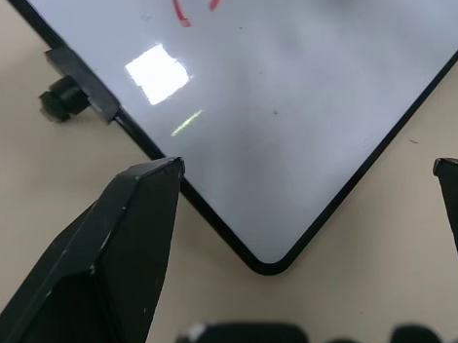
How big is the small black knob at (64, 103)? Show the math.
Physical size: about 1.2 cm
Opposite edges: (49, 86), (74, 115)
Size in pixels = sqrt((74 - 49)^2 + (115 - 86)^2) = 38 px
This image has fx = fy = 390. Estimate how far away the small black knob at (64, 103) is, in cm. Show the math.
Distance from the camera = focal length * physical size / size in pixels = 390 * 1.2 / 38 = 12.3 cm
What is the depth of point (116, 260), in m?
0.064
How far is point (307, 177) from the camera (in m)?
0.169
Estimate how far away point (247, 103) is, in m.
0.162
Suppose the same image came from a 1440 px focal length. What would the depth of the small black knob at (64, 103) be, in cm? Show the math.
Distance from the camera = focal length * physical size / size in pixels = 1440 * 1.2 / 38 = 45.5 cm
